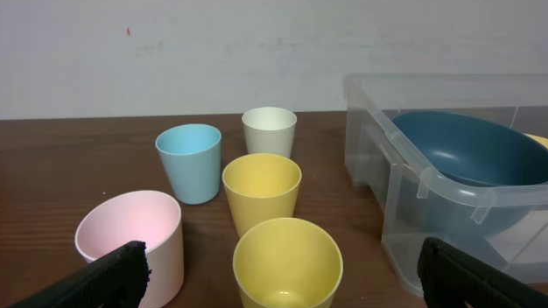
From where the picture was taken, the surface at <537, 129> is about 18 in away.
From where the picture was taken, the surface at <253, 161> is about 12 in away.
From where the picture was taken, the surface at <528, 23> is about 22 in away.
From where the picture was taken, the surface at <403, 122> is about 15 in away.
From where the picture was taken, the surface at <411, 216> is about 9 in away.
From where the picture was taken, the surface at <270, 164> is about 12 in away.
